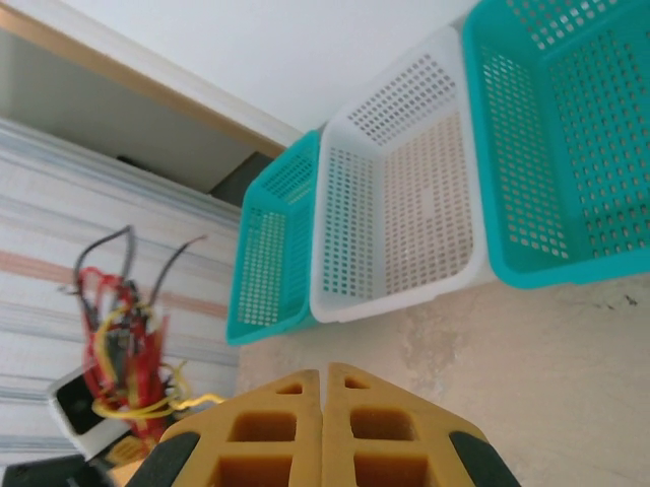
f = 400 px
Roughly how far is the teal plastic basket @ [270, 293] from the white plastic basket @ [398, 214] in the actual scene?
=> Around 12.8 inches.
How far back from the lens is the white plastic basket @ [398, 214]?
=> Around 23.9 inches.
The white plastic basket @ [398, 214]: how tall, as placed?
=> Around 4.2 inches.
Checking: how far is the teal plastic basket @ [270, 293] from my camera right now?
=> Around 31.5 inches.
